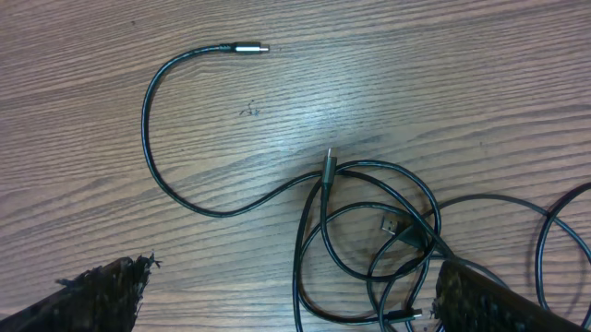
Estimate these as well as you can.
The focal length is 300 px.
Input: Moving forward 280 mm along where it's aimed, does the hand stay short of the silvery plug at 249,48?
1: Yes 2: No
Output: 2
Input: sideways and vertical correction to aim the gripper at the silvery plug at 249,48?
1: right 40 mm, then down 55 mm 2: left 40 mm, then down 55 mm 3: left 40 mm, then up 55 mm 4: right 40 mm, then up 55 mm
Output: 3
